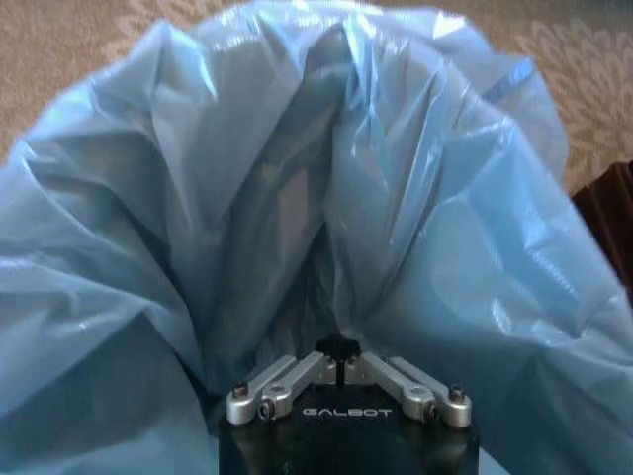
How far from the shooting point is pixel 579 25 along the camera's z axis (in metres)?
0.616

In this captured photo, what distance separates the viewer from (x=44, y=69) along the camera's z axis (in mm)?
424

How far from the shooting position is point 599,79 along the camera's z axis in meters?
0.570

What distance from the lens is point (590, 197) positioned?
43.2 cm

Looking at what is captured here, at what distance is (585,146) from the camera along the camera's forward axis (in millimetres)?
509

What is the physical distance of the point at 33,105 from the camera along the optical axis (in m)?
0.404

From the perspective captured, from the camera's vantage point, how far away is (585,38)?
0.606 metres

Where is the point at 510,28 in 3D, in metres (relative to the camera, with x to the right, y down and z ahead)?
(0.348, -0.292, 0.589)

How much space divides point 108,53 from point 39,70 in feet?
0.273

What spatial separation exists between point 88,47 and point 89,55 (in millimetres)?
13

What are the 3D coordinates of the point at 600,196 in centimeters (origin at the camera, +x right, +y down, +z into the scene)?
(36.6, -4.3, 41.9)

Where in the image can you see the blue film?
(326, 167)

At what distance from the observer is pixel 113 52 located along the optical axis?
0.450 meters
